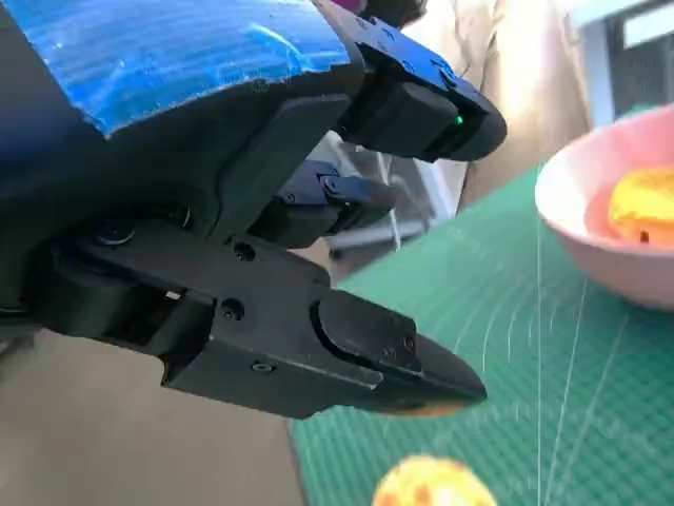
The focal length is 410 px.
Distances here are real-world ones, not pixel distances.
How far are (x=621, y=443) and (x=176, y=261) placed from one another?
11.58 inches

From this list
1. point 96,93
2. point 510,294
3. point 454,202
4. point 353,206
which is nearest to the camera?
point 96,93

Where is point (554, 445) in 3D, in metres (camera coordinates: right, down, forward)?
(0.142, 0.123, 0.265)

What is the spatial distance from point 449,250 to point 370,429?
9.04 inches

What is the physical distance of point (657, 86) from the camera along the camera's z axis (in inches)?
36.49

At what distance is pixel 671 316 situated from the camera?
0.979ft

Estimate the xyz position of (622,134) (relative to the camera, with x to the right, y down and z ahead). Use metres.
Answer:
(0.257, -0.108, 0.365)

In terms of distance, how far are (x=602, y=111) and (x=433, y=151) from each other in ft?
3.830

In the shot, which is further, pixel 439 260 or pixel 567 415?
pixel 439 260

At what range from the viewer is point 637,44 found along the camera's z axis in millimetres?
887

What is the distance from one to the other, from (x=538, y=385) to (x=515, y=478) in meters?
0.072

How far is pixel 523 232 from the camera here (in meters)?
0.444

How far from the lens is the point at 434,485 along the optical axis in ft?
0.766

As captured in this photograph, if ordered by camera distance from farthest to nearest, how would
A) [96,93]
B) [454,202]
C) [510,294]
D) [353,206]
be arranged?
[454,202] → [510,294] → [353,206] → [96,93]

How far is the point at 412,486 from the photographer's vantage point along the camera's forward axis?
23.8 cm

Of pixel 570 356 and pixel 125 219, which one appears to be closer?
pixel 125 219

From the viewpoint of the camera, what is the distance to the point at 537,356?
320 millimetres

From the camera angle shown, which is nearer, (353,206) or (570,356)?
(353,206)

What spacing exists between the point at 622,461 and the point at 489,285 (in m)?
0.188

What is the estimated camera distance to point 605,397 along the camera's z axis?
0.274 meters

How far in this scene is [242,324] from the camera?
0.067 m

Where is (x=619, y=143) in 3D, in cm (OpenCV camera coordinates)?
(25.6, -10.1, 36.8)

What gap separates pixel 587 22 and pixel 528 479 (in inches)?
38.70
